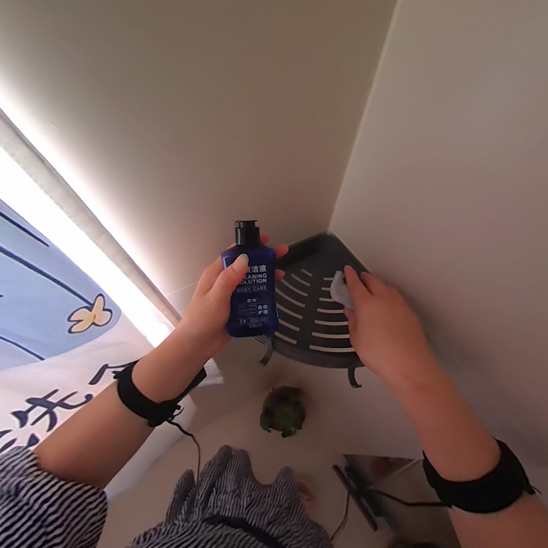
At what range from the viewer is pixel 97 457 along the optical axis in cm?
27.1

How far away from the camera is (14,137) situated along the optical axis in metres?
0.135

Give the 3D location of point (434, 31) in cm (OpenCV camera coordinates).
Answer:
(36.3, -54.8, 55.9)

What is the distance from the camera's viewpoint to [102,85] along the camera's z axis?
12.63 inches

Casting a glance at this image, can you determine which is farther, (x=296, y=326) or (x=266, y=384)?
(x=266, y=384)

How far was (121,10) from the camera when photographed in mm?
310

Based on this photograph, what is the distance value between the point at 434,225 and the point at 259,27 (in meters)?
0.582

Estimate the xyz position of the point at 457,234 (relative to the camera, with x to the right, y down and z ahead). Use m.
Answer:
(0.429, -0.093, 0.577)

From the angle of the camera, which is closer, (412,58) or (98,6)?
(98,6)

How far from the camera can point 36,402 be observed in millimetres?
270

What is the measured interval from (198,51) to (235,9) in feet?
0.354

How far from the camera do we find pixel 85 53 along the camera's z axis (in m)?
0.283

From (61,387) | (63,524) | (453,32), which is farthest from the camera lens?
(453,32)

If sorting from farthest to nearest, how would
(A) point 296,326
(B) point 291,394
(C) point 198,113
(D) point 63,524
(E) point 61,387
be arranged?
(B) point 291,394, (C) point 198,113, (A) point 296,326, (E) point 61,387, (D) point 63,524

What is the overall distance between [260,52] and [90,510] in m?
0.771

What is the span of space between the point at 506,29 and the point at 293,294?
71.4 cm

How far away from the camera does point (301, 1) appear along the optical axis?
1.653 ft

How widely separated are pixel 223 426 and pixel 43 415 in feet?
3.768

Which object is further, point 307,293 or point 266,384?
point 266,384

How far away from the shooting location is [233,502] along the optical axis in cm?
40.4

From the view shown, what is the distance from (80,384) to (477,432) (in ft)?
1.354

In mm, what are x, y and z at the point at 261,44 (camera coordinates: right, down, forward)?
(-26, -479, 517)

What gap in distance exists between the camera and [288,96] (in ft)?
1.976
